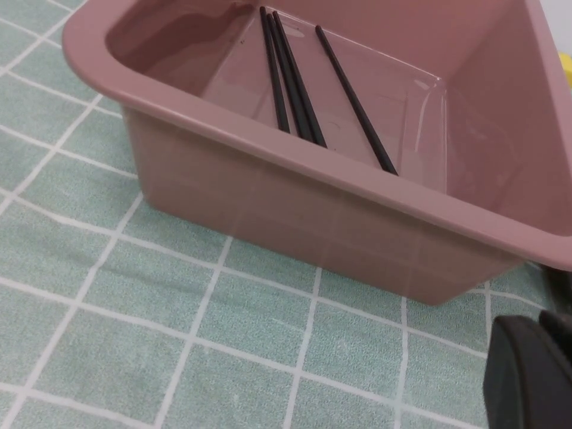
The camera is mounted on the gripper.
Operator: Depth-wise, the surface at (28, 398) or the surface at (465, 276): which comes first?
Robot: The surface at (28, 398) is closest.
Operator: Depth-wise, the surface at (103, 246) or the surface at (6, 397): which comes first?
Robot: The surface at (6, 397) is closest.
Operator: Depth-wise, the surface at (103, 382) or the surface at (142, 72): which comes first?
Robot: The surface at (103, 382) is closest.
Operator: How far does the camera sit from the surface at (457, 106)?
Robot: That's 40.0 centimetres.
